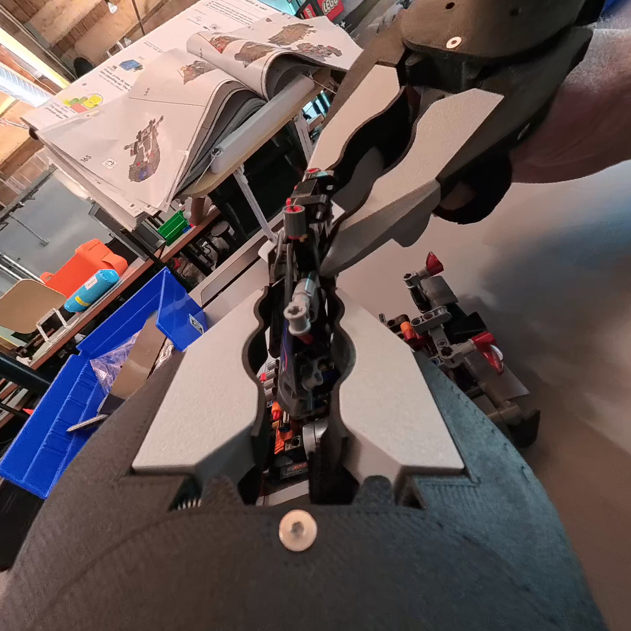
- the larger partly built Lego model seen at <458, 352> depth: 6 in
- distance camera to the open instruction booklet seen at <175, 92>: 15 in
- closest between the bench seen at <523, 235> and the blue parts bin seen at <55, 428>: The bench
